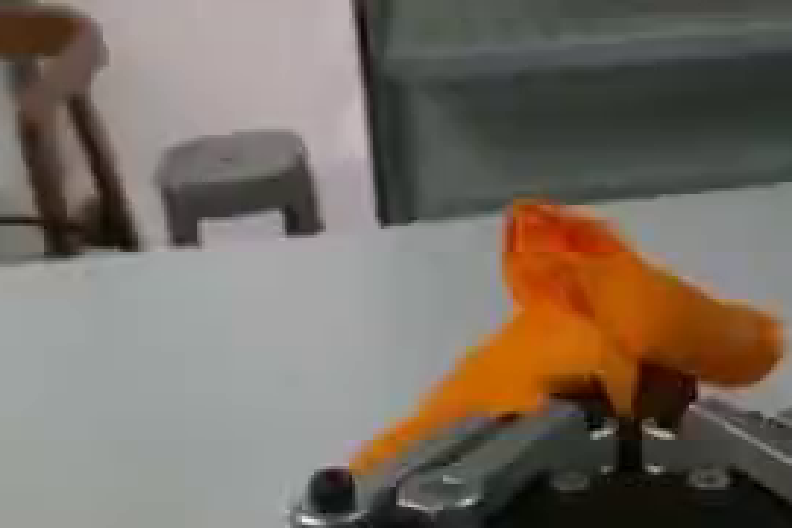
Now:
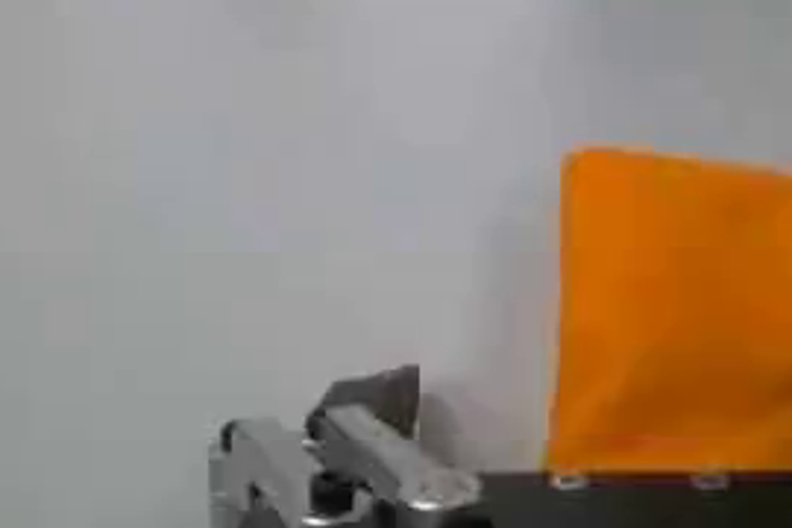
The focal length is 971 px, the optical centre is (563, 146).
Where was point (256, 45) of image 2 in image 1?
[102, 473]
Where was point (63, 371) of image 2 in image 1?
out of view
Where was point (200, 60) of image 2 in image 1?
[52, 506]
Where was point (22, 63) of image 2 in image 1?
out of view
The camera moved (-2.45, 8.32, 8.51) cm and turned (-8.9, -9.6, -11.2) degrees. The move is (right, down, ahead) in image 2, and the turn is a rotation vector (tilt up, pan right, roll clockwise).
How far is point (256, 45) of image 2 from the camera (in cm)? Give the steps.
Same point in image 1: (102, 473)
Lens distortion: small
Corrected for the turn = (102, 473) rotated by (8.9, 9.6, 11.2) degrees = (264, 227)
Shift in y = 227 − 45 = 182 px
Pixels from centre = 227 − 146 = 81 px
Depth = (focal length × move down − pixels from centre × move ahead) ÷ shift = (971 × 8.32 − 81 × 8.51) ÷ 182 = (8078.72 − 689.31) ÷ 182 = 7389.41 ÷ 182 = 40.6 cm
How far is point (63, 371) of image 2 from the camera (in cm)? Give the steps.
Same point in image 1: out of view, so can't triangulate
Depth ≈ 23.1 cm
